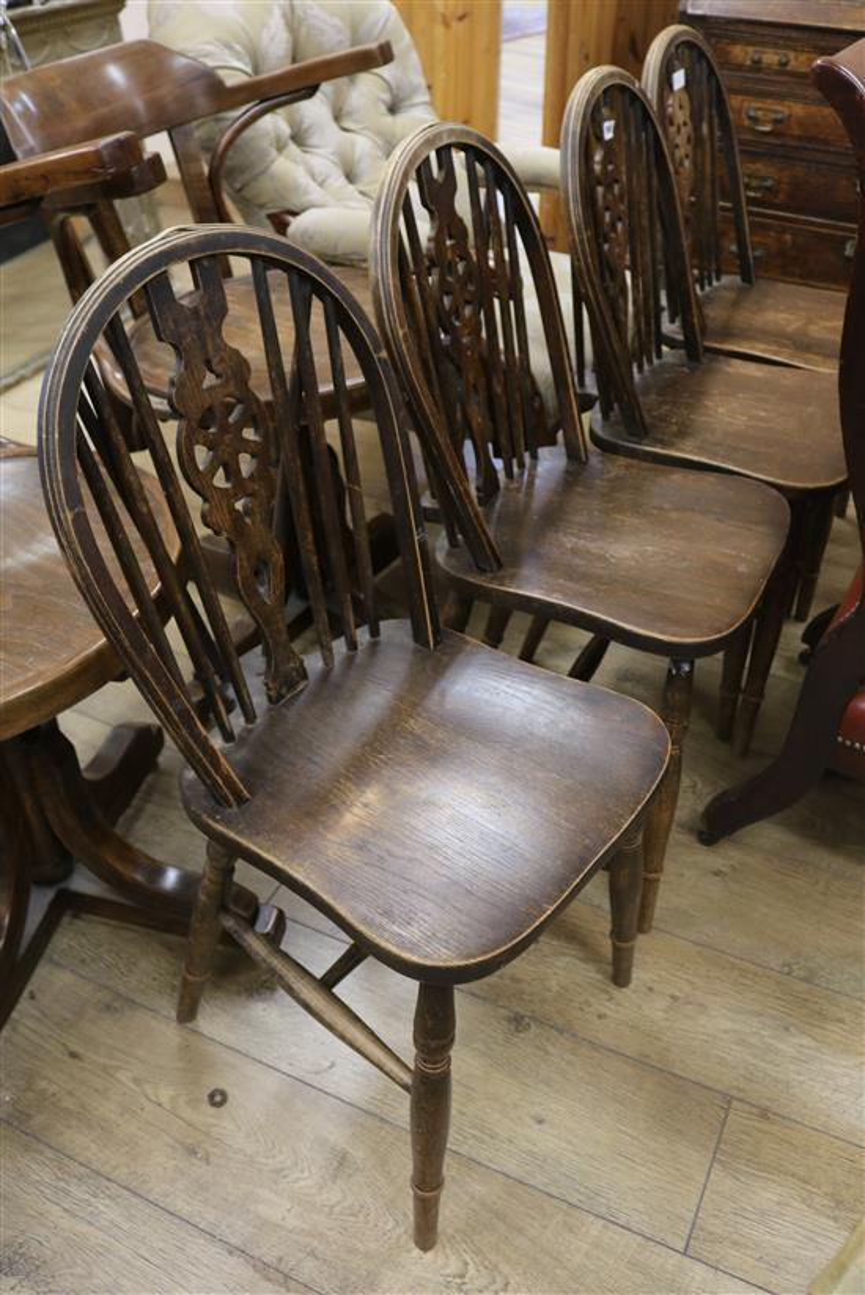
Edge to edge, the chair hoop back at (224, 475) spans 0.3 meters.
From the image, the width of the wooden chair seat at (434, 796) is estimated at 0.4 meters.
The real-world length of the chair hoop back at (224, 475) comes to approximately 0.5 meters.
